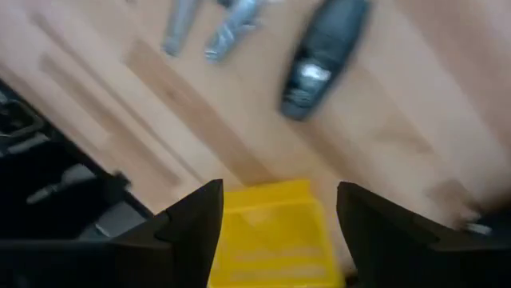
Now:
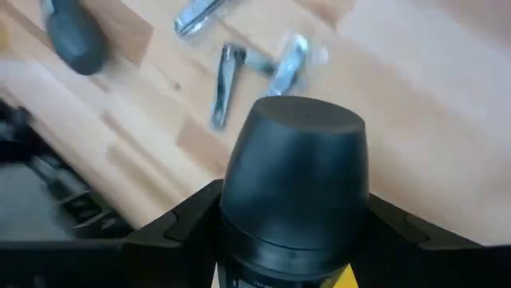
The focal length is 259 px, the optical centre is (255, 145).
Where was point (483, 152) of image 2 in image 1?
[381, 105]
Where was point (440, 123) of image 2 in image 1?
[358, 78]
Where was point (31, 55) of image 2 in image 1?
out of view
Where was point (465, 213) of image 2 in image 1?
[360, 150]
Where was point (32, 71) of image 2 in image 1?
out of view
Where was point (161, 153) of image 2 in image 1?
[107, 70]
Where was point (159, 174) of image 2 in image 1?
[103, 93]
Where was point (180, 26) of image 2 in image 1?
out of view
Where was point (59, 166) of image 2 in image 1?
out of view
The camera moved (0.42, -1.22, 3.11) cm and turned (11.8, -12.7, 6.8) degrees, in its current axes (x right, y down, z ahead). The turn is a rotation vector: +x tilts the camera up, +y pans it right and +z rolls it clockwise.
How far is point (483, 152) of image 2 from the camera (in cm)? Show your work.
Match in image 1: (381, 105)
Lens distortion: small
Corrected for the turn = (381, 105) rotated by (-11.8, 12.7, -6.8) degrees = (455, 137)
Disparity in x = 455 - 483 = -28 px
Pixels from centre = 455 - 255 = 200 px
Depth = (focal length × move right - pixels from centre × move ahead) / disparity = (259 × 0.42 - 200 × 3.11) / (-28) = (108.78 - 622) / (-28) = -513.22 / (-28) = 18.3 cm
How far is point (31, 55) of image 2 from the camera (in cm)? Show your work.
Match in image 1: out of view, so can't triangulate
Estimated depth ≈ 32.3 cm
